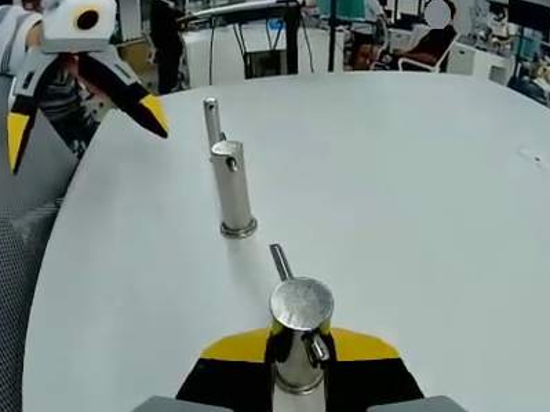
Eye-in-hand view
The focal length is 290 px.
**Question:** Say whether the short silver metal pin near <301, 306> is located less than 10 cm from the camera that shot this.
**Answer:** Yes.

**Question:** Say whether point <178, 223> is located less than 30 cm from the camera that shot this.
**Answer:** Yes.

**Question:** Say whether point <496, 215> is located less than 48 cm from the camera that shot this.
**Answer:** Yes.

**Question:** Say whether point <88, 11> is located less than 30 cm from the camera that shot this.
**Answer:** Yes.

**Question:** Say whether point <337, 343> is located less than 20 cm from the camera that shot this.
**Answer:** Yes.

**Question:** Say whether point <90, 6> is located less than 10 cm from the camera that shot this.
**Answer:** No.

